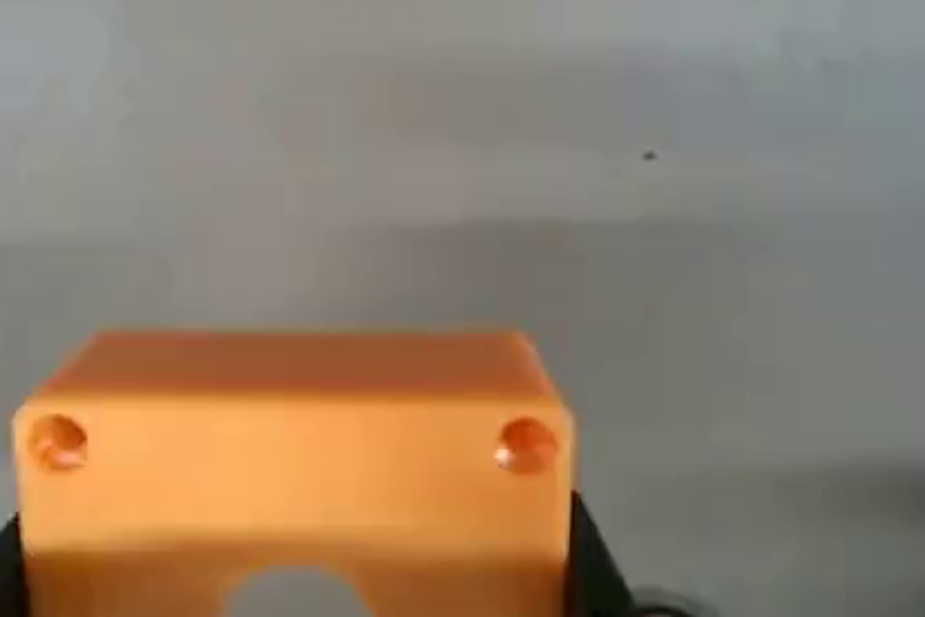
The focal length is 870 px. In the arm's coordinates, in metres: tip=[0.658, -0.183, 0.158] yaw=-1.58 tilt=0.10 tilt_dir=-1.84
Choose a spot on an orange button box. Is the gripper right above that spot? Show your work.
Orange button box: at (298, 519)
Going straight down, the gripper lands at: (301, 303)
Offset right in the image ≈ -0.002 m
Offset up in the image ≈ 0.017 m (measured in the arm's xy plane; from this camera angle, the point appears below the landing spot)
Image right, in the arm's axes = (cos(yaw), sin(yaw)) = (cos(-1.58), sin(-1.58)) = (-0.009, -1.000)
Image up, in the arm's axes = (-sin(yaw), cos(yaw)) = (1.000, -0.009)
Move = offset right · image right + offset up · image up = -0.002 · (-0.009, -1.000) + 0.017 · (1.000, -0.009) = (0.017, 0.002) m
Target = tip + move = (0.658, -0.183) + (0.017, 0.002) = (0.675, -0.181) m
Distance to move = √(0.017² + 0.002²) = 0.017 m
Lined up (within 0.02 m)? 0.017 < 0.02, so yes
